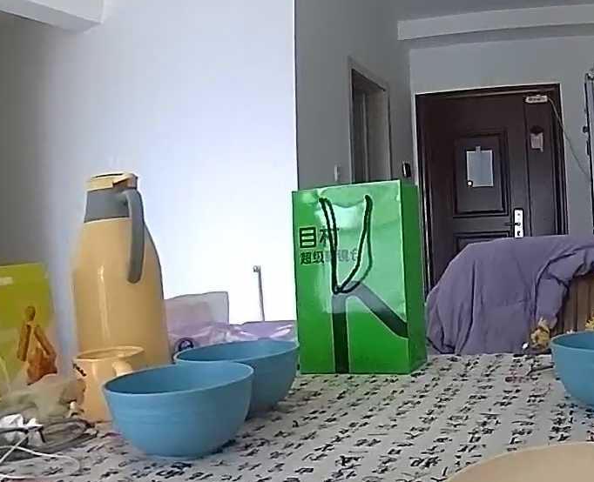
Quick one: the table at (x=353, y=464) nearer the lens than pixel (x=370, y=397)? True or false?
true

